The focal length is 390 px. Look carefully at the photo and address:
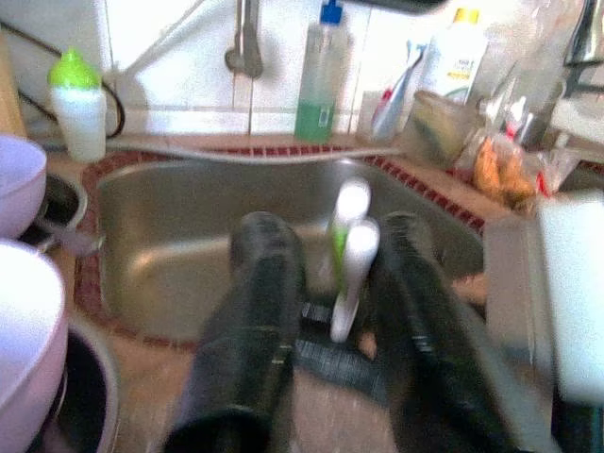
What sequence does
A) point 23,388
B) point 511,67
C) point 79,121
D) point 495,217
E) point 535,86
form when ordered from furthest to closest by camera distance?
point 535,86 > point 511,67 > point 495,217 > point 79,121 > point 23,388

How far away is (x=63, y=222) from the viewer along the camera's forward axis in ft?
0.915

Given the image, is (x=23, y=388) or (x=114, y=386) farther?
(x=114, y=386)

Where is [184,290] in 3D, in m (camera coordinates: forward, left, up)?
(0.487, 0.154, -0.084)

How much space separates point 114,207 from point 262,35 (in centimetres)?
31.5

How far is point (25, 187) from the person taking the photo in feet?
0.786

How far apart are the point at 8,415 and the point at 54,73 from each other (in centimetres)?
37.4

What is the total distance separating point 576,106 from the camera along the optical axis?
752 millimetres

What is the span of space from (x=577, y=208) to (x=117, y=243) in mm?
443

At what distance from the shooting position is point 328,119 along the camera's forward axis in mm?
597

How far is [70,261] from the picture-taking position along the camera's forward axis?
0.275 m

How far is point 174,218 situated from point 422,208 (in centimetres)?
33.0

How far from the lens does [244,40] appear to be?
1.551 feet

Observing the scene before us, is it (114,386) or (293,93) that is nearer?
(114,386)

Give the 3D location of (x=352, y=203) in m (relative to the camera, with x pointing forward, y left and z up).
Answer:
(0.110, -0.014, 0.006)

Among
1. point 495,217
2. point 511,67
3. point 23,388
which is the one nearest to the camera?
point 23,388

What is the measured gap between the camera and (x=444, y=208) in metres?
0.479

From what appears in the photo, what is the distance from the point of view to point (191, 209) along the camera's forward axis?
0.514m

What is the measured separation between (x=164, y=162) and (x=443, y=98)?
0.441 metres

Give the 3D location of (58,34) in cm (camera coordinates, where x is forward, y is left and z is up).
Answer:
(43.7, 28.2, 21.8)

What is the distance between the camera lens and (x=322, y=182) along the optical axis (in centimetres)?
58.8

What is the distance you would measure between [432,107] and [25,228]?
1.644 feet

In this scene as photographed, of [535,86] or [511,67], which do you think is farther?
[535,86]
